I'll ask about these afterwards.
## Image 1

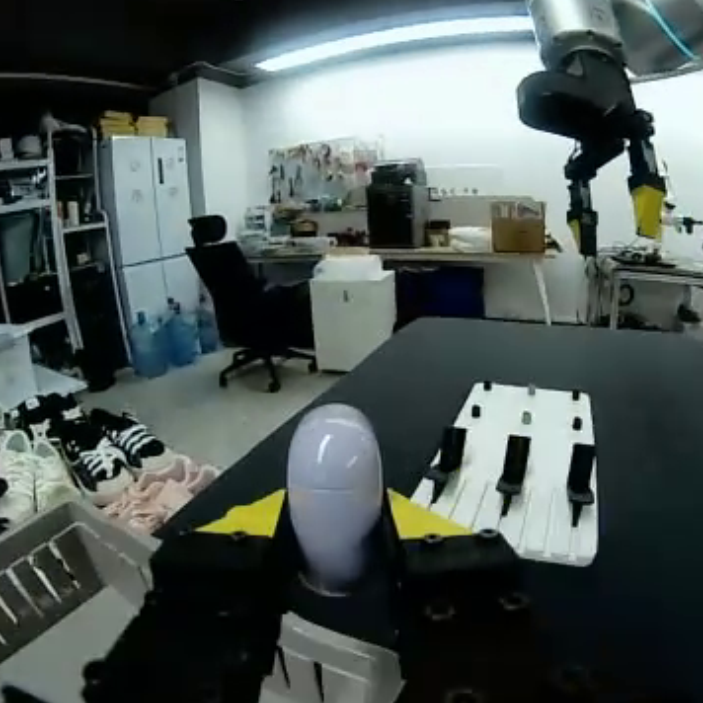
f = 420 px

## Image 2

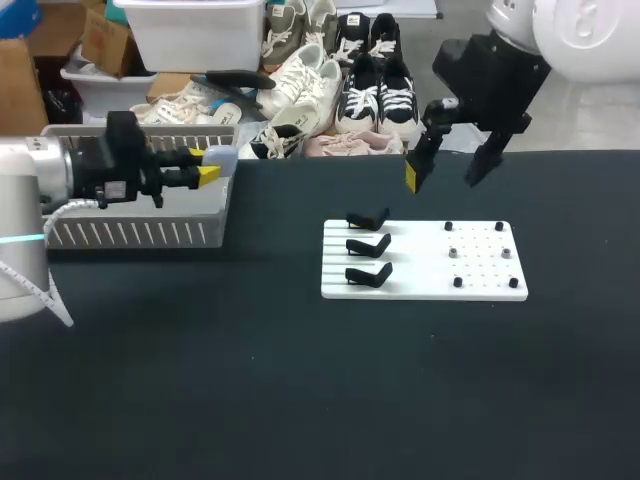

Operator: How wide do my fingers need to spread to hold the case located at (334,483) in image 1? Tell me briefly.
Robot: Probably around 2.3 centimetres.
